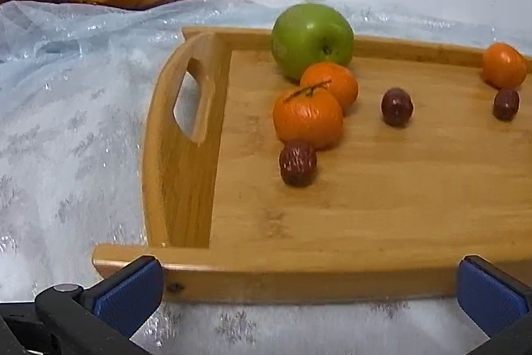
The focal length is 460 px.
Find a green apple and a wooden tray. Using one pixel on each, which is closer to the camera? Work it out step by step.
Green apple: at (309, 32), depth: about 29.9 cm
Wooden tray: at (394, 208), depth: about 22.7 cm
Compare the depths: 22.7 < 29.9
Closer: wooden tray
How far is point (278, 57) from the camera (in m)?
0.312
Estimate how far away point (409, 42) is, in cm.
38.9
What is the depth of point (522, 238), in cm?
21.5
